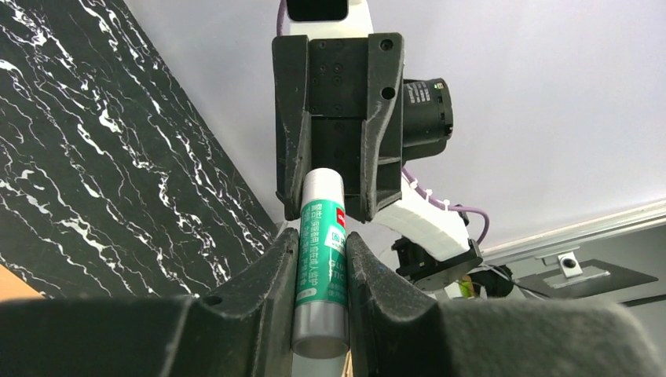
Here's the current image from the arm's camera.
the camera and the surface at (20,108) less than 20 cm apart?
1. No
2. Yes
1. No
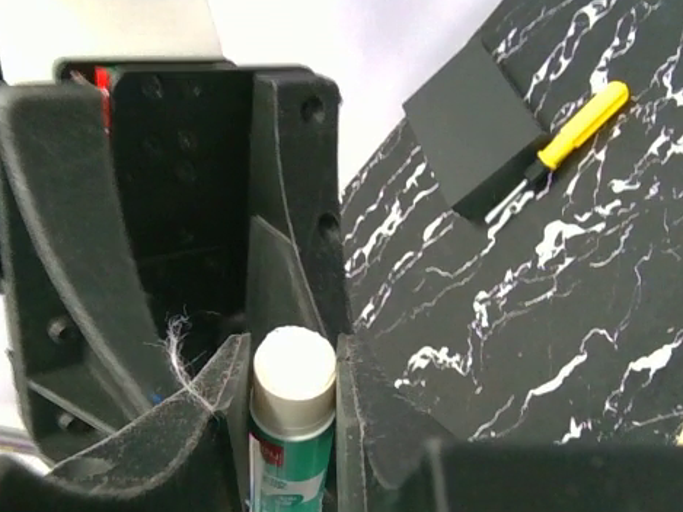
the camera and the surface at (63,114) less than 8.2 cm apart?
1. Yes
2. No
2. No
